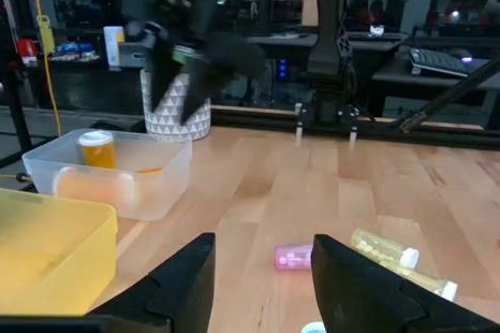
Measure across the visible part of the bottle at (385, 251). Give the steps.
True span ≈ 6.8 cm
Endpoints: (351, 238), (416, 263)
Span in pixels = √((416 - 351)² + (263 - 238)²) = 70 px
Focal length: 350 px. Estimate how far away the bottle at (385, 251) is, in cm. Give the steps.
Distance from the camera = focal length · true span / span in pixels = 350 · 6.8 / 70 = 34.0 cm
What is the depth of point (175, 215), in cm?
42.9
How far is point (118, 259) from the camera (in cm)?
35.2
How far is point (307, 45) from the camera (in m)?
1.089
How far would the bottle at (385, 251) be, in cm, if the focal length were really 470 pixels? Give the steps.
Distance from the camera = focal length · true span / span in pixels = 470 · 6.8 / 70 = 45.7 cm
